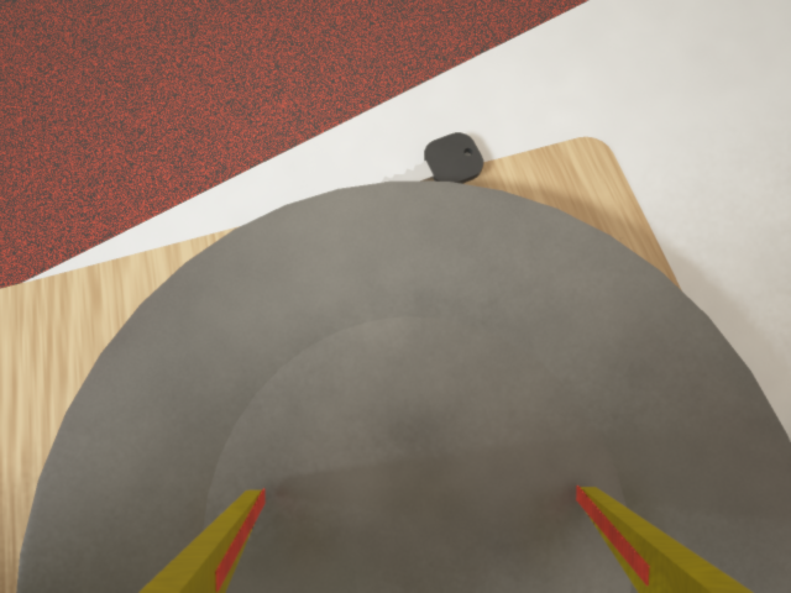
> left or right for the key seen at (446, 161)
right
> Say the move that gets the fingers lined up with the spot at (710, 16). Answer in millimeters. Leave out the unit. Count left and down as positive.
(-148, -202)
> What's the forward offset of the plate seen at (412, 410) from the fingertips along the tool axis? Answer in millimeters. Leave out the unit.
13
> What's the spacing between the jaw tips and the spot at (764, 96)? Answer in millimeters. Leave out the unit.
232
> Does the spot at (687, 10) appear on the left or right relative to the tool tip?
right
